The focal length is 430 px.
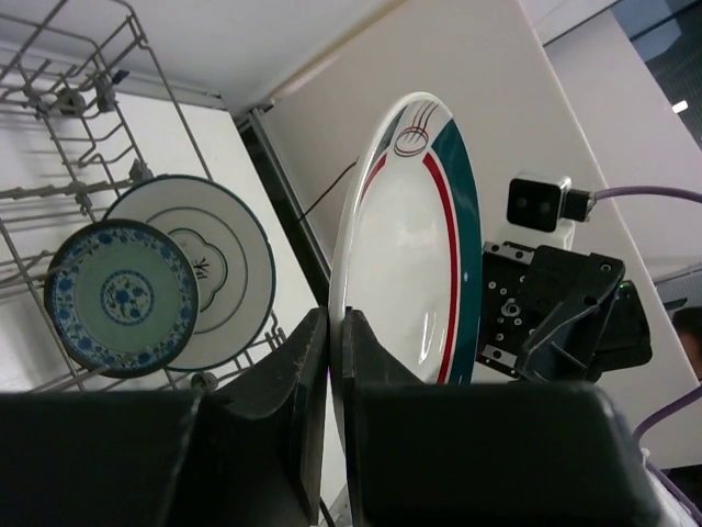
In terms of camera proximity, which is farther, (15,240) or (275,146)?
(275,146)

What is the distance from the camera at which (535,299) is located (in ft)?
1.041

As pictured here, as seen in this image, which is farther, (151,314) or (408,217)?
(151,314)

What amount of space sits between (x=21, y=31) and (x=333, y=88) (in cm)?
60.7

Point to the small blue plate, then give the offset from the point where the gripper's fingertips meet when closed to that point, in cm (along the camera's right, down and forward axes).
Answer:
(121, 296), offset (-22.0, 1.3, 26.4)

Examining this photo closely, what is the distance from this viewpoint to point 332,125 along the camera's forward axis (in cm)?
99.5

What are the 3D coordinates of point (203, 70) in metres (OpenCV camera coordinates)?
(-0.281, -0.358, 0.791)

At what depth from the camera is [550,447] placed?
0.102 feet

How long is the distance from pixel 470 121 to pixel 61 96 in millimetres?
688

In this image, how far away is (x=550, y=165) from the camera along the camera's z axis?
0.821m

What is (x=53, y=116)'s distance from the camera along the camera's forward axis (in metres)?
0.500

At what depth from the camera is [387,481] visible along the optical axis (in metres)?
0.030

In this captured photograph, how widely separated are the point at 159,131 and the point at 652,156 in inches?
70.13

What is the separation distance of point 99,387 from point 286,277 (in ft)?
1.281

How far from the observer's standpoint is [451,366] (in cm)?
26.7

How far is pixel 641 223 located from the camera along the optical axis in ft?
5.150

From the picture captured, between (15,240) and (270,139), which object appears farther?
(270,139)

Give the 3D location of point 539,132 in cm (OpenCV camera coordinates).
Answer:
(35.1, -25.1, 81.5)
